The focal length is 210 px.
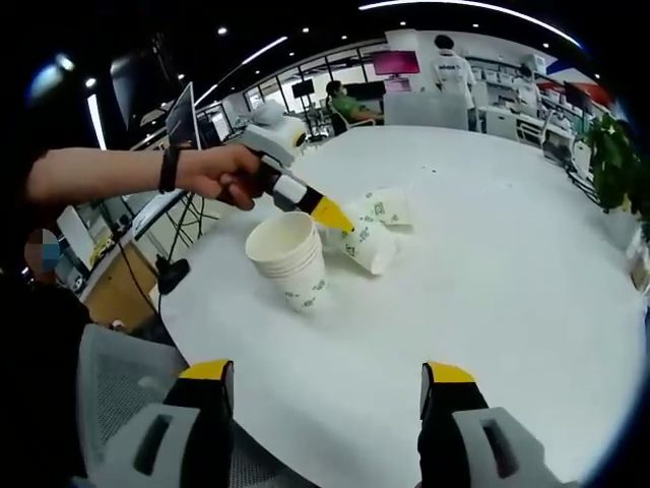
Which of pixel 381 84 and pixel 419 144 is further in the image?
pixel 381 84

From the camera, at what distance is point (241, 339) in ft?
0.84

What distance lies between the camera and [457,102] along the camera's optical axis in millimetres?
649

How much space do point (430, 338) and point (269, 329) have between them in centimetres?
19.2

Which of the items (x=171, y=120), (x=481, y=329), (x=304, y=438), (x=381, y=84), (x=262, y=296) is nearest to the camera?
(x=304, y=438)

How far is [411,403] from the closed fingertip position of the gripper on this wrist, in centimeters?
10.9

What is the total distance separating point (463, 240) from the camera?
273mm

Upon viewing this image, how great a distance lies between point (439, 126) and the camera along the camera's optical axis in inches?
30.19

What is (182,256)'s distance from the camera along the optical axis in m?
0.47

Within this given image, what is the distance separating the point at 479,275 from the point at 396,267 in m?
0.12

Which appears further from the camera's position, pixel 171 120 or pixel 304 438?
pixel 171 120

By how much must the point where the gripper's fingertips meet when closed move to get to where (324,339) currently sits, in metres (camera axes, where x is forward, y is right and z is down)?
(0.103, -0.013, 0.036)

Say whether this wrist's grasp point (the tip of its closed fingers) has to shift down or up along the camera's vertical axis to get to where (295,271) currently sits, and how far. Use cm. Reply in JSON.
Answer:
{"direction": "up", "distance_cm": 4.3}

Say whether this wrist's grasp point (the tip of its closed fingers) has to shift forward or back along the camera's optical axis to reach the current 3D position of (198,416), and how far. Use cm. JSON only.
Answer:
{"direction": "back", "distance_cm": 7.7}

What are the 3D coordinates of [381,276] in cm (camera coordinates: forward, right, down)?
(27.3, 7.3, 2.3)

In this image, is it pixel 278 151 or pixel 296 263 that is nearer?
pixel 296 263

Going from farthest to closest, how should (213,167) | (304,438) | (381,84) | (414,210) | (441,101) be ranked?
(381,84)
(441,101)
(414,210)
(213,167)
(304,438)

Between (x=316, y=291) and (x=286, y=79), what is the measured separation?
19.552ft

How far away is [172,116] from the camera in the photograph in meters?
0.43

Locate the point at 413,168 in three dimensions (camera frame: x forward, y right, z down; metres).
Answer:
(0.477, 0.225, -0.231)

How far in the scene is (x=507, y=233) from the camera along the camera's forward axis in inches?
10.04

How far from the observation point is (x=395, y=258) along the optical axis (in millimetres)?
287

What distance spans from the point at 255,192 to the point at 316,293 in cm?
14.6

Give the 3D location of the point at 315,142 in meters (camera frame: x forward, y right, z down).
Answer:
(3.814, -0.206, -2.316)

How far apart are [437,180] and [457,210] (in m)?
0.13

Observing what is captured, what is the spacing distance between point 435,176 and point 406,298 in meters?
0.34

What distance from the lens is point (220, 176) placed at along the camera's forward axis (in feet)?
0.77
